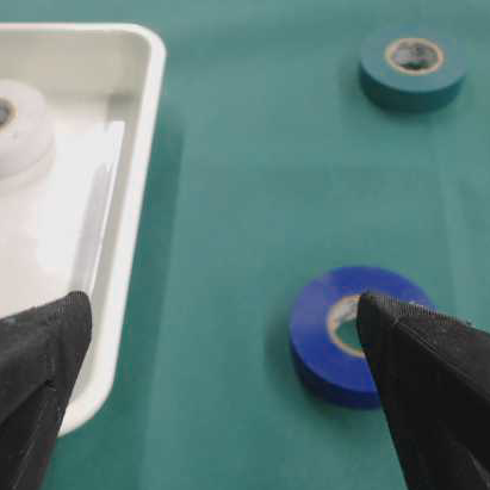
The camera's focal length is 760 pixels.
is the teal roll at column 411, row 64 thinner than 100 millimetres across
Yes or no?
yes
Distance of the blue tape at column 335, row 372 from the lens?
Around 366 millimetres.
I want to know how far the teal roll at column 411, row 64 is from the camera.
Looks like 511 millimetres.
